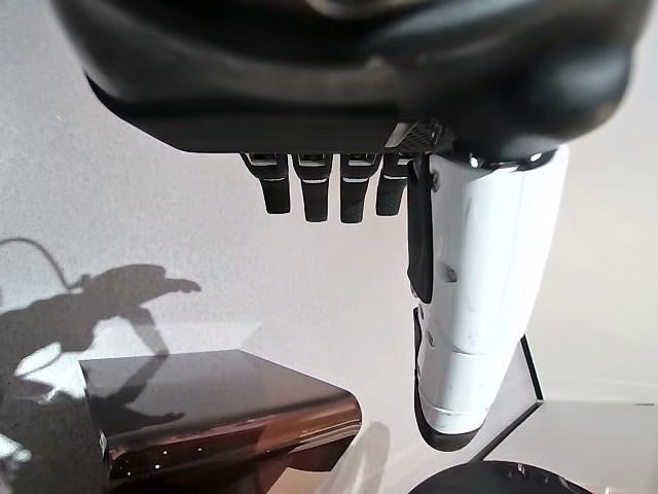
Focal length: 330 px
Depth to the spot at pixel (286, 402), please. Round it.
~38 cm
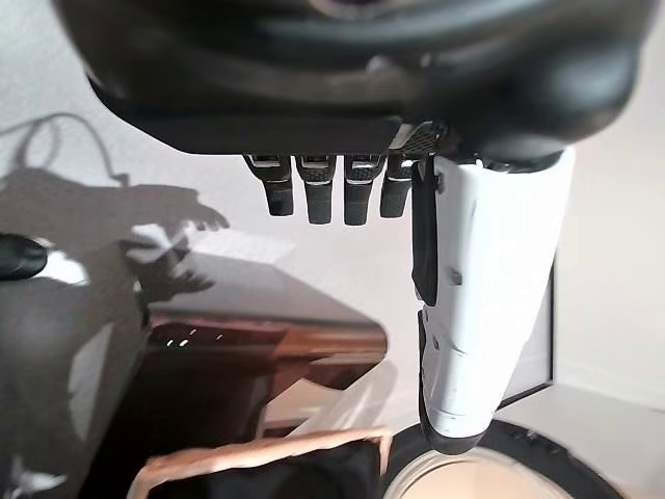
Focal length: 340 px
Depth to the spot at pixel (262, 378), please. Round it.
~34 cm
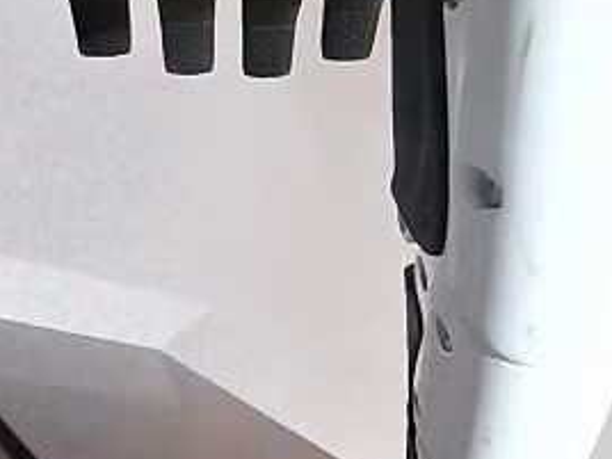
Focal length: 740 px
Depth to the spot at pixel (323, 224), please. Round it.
~97 cm
